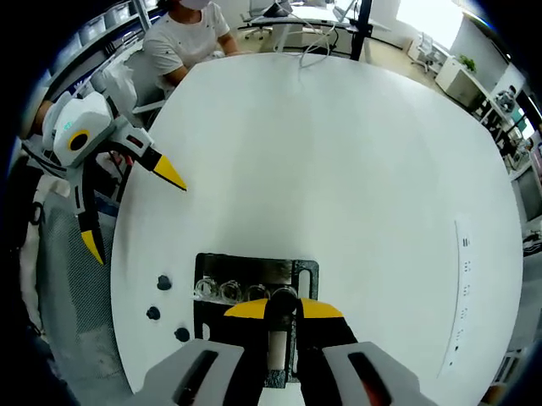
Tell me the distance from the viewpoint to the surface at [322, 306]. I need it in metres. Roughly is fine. 0.09 m
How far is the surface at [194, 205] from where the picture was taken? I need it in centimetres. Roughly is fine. 21 cm
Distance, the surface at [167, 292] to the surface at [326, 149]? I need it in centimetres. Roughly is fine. 29 cm
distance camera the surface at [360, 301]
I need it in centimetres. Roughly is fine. 18 cm
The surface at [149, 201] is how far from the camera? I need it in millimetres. 219 mm
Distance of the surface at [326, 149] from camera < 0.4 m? Yes
